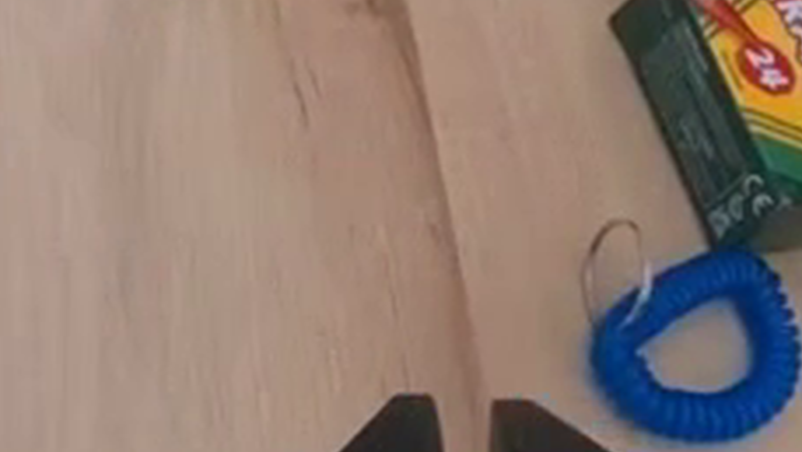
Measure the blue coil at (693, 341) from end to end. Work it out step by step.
Real span: about 3.9 cm
Edges: (660, 275), (740, 434)
Span in the image = sqrt((740 - 660)^2 + (434 - 275)^2) = 178 px
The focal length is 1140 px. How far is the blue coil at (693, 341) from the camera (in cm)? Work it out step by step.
Depth = focal length * real span / span in the image = 1140 * 3.9 / 178 = 25.0 cm
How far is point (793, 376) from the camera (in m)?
0.258
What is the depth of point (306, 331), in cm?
23.0
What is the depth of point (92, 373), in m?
0.211
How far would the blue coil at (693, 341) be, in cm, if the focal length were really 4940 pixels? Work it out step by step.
Depth = focal length * real span / span in the image = 4940 * 3.9 / 178 = 108.2 cm
